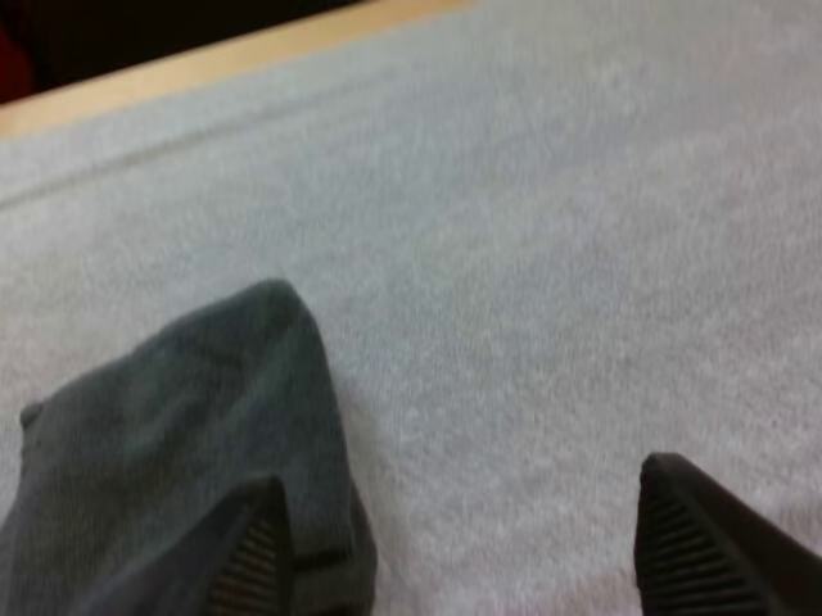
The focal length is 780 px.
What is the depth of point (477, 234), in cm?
42.9
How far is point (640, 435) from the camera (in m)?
0.333
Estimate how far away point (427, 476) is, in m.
0.328
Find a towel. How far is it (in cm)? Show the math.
Location: (168, 425)
Edge pixels: (22, 450), (344, 447)
Size in the image = √((344 − 22)² + (450 − 447)²) = 322 px
Physical size ≈ 13.1 cm
Distance = focal length × physical size / size in the image = 780 × 13.1 / 322 = 31.7 cm
